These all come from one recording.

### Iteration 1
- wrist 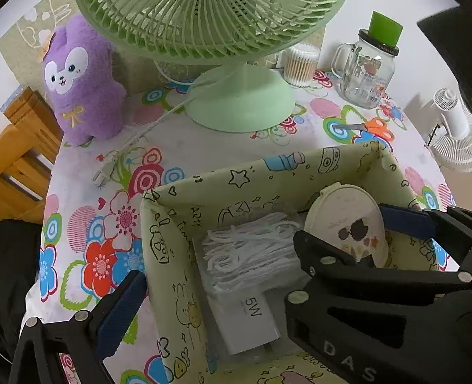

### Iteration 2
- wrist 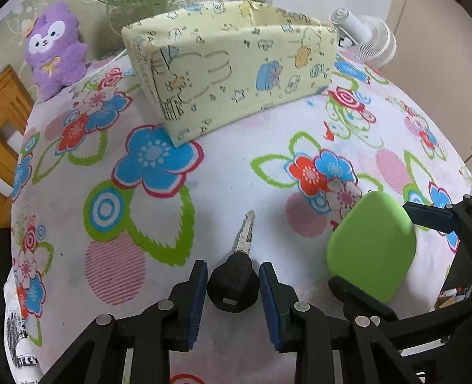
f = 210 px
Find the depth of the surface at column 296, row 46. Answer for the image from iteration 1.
About 27.6 cm

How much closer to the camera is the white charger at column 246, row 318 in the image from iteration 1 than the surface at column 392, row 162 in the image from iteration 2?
5.1 cm

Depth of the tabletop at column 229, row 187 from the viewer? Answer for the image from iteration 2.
About 16.5 cm

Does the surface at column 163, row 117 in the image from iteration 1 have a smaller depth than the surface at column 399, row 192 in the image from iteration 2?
Nope

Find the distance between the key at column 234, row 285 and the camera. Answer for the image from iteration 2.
About 11.0 cm

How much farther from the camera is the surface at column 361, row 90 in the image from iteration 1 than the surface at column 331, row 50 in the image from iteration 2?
11.0 cm

